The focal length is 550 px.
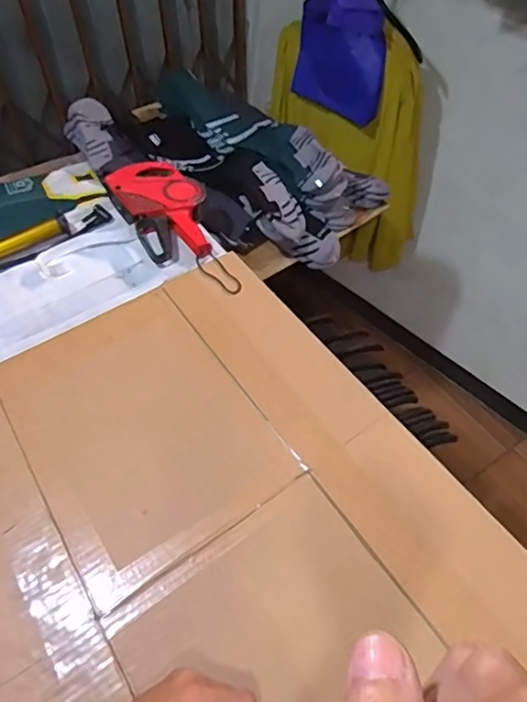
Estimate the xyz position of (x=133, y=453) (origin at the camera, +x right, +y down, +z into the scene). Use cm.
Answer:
(-15.1, 11.8, 64.4)

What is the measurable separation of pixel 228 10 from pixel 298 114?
0.776 m

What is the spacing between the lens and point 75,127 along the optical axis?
3.724 ft

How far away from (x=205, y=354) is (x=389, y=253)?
1155 mm

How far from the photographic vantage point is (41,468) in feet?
2.097

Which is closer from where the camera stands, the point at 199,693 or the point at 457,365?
the point at 199,693

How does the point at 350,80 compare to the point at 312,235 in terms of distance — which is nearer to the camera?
the point at 312,235

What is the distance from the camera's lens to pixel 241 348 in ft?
2.366

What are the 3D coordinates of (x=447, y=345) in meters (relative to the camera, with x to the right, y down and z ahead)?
(0.649, -0.018, 1.909)

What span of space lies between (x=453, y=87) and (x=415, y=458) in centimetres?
125.5

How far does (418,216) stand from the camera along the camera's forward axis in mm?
1738

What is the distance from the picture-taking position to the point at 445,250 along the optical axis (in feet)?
5.773

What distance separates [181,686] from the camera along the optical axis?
458mm

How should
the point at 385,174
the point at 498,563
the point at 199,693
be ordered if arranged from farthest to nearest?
1. the point at 385,174
2. the point at 498,563
3. the point at 199,693

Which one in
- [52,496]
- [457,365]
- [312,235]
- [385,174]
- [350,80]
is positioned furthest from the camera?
[457,365]

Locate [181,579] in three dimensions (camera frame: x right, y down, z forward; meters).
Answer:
(-0.083, 0.232, 0.565)

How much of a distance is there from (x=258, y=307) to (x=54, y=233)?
0.360m

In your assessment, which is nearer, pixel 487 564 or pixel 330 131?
pixel 487 564

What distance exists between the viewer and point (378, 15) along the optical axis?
1222 millimetres

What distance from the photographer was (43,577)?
564 mm

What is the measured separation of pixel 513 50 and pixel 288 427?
1.208 meters

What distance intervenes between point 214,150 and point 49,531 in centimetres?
87.0

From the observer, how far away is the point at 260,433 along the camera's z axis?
65.7 centimetres
